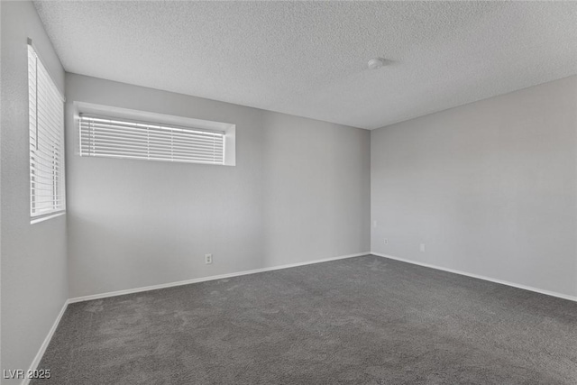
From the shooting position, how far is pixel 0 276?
1388 millimetres

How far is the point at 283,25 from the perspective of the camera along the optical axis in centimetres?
221

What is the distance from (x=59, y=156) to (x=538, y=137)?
541 cm

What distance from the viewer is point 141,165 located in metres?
3.41

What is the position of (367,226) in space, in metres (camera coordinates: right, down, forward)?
(1.57, 0.68, 5.56)

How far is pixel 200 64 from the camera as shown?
285 cm

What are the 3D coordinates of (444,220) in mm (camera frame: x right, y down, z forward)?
(2445, 437, 4355)

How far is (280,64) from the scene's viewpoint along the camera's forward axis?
2863 millimetres

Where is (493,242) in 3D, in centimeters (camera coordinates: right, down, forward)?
(278, 67, 378)

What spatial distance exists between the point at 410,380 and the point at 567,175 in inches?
123

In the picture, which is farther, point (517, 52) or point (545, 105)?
point (545, 105)

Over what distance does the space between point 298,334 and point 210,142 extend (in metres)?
2.88

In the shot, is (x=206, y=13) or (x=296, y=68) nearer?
(x=206, y=13)

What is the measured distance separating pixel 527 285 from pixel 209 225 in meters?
4.15

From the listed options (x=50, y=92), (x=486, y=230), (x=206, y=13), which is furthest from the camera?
(x=486, y=230)

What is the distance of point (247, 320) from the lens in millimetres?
2600

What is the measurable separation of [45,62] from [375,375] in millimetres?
3412

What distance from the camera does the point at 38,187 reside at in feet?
7.16

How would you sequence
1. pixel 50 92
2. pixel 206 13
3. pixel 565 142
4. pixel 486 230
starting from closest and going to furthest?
pixel 206 13 < pixel 50 92 < pixel 565 142 < pixel 486 230

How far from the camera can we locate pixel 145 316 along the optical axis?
269cm

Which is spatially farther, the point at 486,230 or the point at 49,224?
the point at 486,230

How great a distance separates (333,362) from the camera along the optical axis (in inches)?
76.4

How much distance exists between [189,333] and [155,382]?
2.02ft
